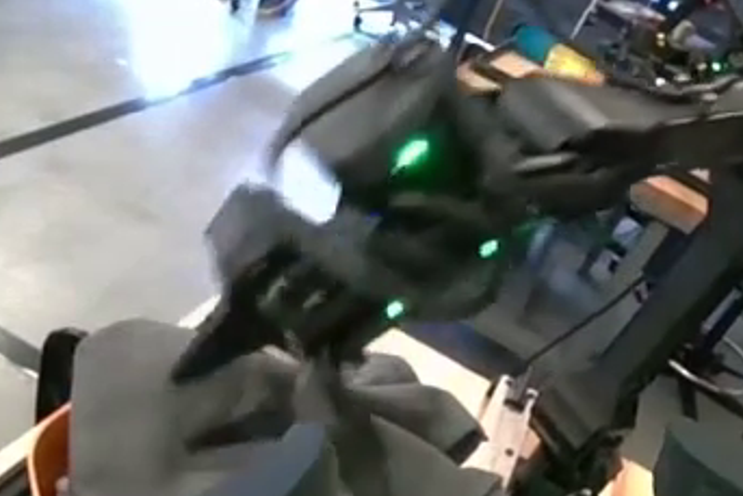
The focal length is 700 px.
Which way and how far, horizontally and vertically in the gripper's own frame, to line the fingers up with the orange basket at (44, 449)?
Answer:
left 253 millimeters / down 161 millimeters
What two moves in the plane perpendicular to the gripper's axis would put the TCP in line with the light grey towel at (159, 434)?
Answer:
left 178 millimeters / down 148 millimeters
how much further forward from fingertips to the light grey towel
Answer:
approx. 287 millimeters
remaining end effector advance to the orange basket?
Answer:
approx. 289 millimeters
